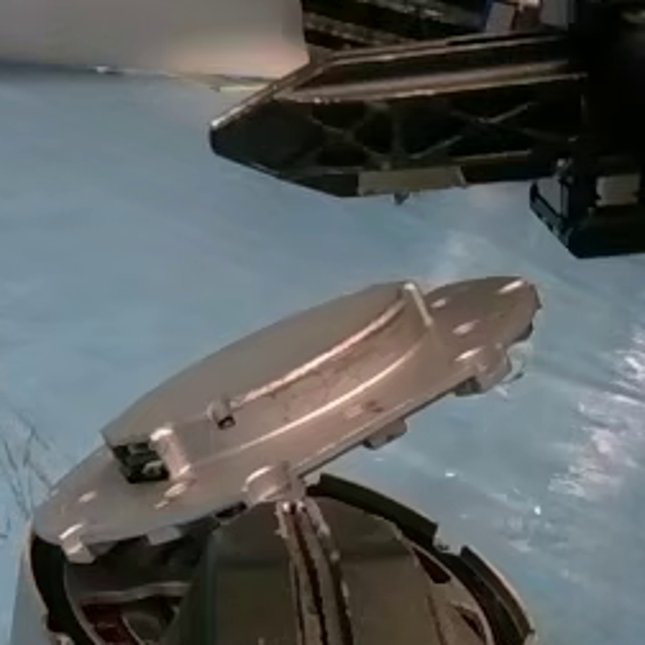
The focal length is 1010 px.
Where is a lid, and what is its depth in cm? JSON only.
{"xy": [334, 377], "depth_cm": 13.9}
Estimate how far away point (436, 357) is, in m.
0.141
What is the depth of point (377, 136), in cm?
18.5
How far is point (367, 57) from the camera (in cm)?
19.0
